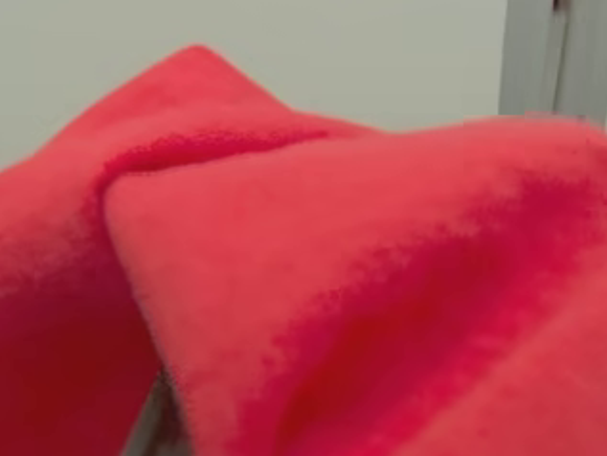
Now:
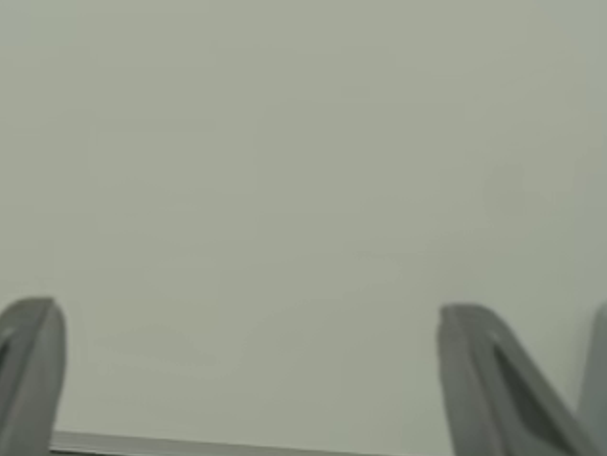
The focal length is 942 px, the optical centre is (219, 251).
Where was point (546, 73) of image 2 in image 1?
[406, 71]
